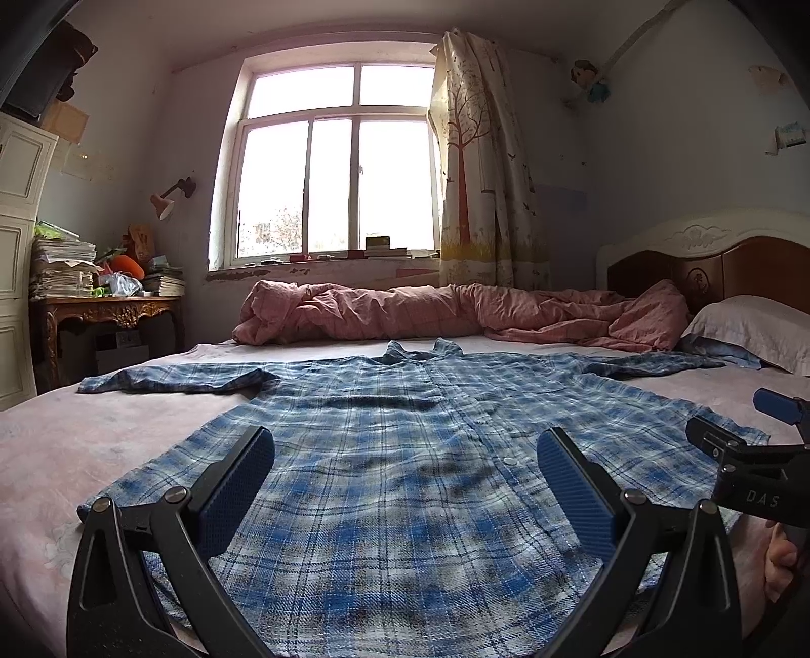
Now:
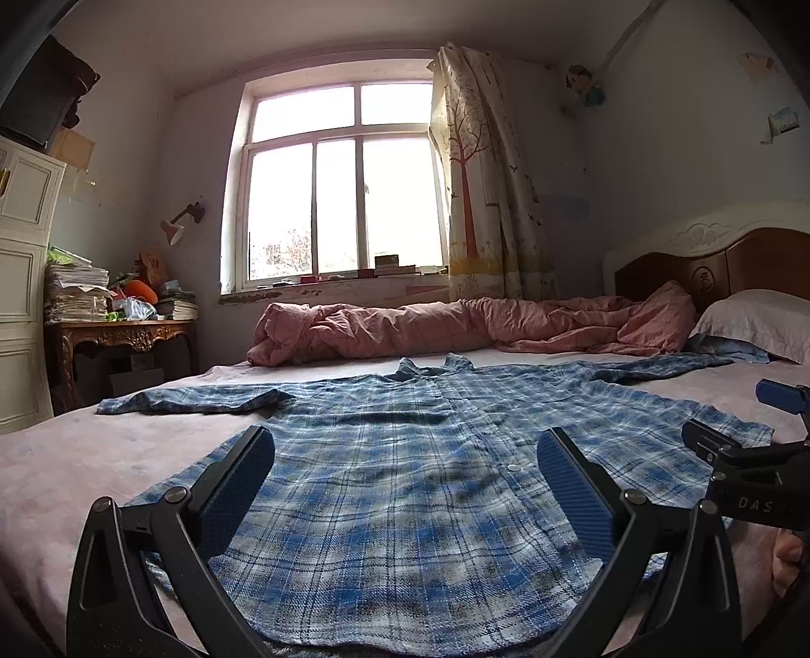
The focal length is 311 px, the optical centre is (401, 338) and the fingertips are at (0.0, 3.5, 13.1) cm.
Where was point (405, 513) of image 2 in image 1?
[397, 508]
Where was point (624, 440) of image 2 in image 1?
[621, 437]
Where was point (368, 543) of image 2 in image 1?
[358, 542]
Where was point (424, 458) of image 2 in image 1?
[415, 447]
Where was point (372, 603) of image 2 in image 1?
[365, 611]
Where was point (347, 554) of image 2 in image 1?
[335, 553]
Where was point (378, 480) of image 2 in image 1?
[367, 470]
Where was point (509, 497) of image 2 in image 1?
[506, 492]
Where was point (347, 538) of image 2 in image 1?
[335, 535]
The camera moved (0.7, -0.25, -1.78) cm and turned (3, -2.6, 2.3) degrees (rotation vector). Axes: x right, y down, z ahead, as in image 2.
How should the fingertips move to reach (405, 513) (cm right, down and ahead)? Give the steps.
In image 1: (397, 508)
Lens distortion: too large to triangulate
Depth by eye ~ 19.0 cm
Right of the camera ~ 0.3 cm
Down from the camera ~ 12.0 cm
From the fingertips = (right, down, depth) - fingertips = (0.3, 12.0, 19.0) - (0.0, 3.5, 13.1) = (0.3, 8.5, 5.9) cm
Between the fingers? no
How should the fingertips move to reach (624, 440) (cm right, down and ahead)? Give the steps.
In image 1: (621, 437)
Lens distortion: significant, but it mostly cancels in the depth
Corrected for the turn = (621, 437) rotated by (-3, 2.6, -2.3) degrees = (652, 449)
Parallax in x = 652 - 624 = 28 px
Pixels from centre = 652 - 401 = 251 px
Depth = (focal length * move right - pixels from centre * move ahead) / parallax = (311 * 0.7 - 251 * (-1.78)) / 28 = (217.7 - (-446.78)) / 28 = 664.48 / 28 = 23.7 cm
Right of the camera ~ 22.0 cm
Down from the camera ~ 10.1 cm
From the fingertips = (right, down, depth) - fingertips = (22.0, 10.1, 23.7) - (0.0, 3.5, 13.1) = (22.0, 6.6, 10.6) cm
Between the fingers? no
